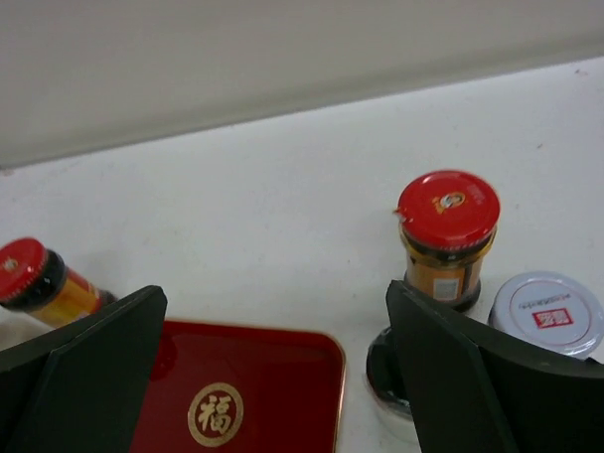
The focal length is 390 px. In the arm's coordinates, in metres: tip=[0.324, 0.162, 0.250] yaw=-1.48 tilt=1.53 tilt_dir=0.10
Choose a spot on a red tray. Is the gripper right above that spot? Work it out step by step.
Red tray: at (242, 401)
Where the gripper would land: (360, 426)
Gap right in the image ≈ -0.105 m
Gap up in the image ≈ 0.028 m
Image right, in the arm's axes = (cos(yaw), sin(yaw)) = (cos(-1.48), sin(-1.48)) = (0.091, -0.996)
Image up, in the arm's axes = (-sin(yaw), cos(yaw)) = (0.996, 0.091)
Move = gap right × image right + gap up × image up = -0.105 × (0.091, -0.996) + 0.028 × (0.996, 0.091) = (0.018, 0.107) m
New position = tip + move = (0.324, 0.162) + (0.018, 0.107) = (0.342, 0.269) m
Distance to move = √(0.018² + 0.107²) = 0.109 m
Lined up (within 0.02 m)? 0.109 ≥ 0.02, so no
